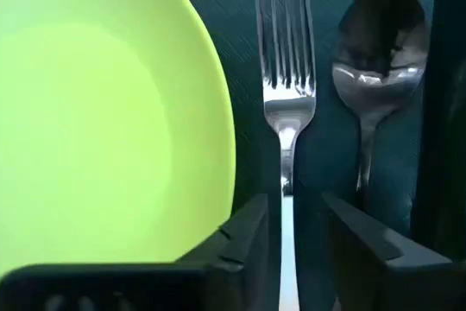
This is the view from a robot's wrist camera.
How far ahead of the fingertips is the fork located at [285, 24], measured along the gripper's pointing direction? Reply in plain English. Approximately 2.0 inches.
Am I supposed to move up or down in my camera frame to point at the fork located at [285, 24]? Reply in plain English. Go up to aim at the fork located at [285, 24].
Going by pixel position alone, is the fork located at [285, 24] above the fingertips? Yes.
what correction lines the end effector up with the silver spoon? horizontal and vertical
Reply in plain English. I'd say 1.4 inches right and 1.5 inches up.
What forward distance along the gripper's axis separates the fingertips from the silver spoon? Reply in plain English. Estimated 1.1 inches.
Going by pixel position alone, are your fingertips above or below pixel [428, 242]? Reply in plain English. In the photo, the fingertips are above pixel [428, 242].
